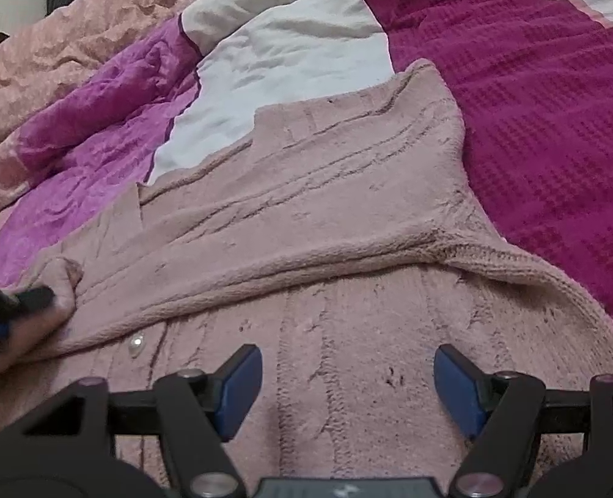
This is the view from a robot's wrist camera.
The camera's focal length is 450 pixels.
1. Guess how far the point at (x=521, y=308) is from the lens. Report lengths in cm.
15.7 centimetres
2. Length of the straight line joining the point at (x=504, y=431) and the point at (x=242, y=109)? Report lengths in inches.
17.6 inches
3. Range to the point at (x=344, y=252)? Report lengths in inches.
8.6 inches
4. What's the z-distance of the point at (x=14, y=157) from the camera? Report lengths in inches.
28.4 inches
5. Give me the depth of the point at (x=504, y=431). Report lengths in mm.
68 millimetres
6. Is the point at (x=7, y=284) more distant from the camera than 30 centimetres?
yes
